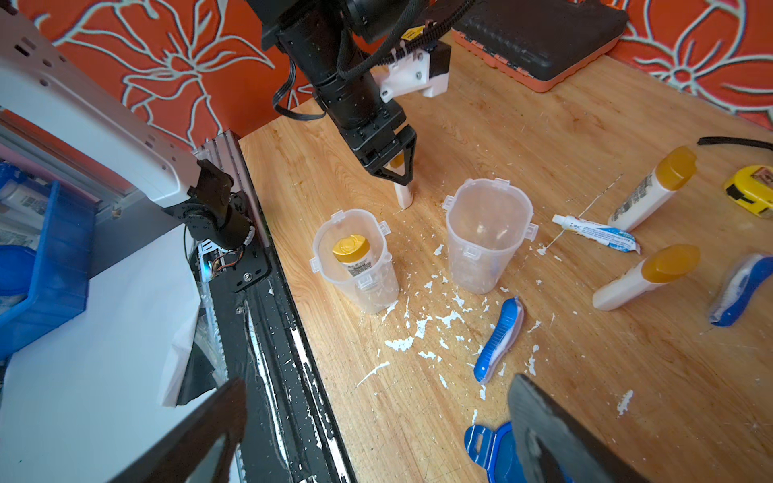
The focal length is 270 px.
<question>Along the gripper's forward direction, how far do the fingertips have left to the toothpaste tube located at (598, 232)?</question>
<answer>26.2 cm.</answer>
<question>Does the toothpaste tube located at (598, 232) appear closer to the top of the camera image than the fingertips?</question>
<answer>Yep.</answer>
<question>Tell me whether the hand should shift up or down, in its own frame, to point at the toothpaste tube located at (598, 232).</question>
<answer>Down.</answer>
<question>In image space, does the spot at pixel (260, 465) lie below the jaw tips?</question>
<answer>Yep.</answer>
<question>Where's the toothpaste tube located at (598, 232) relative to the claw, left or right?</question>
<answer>Right.</answer>
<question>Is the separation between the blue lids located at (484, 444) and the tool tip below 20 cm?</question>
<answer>Nope.</answer>
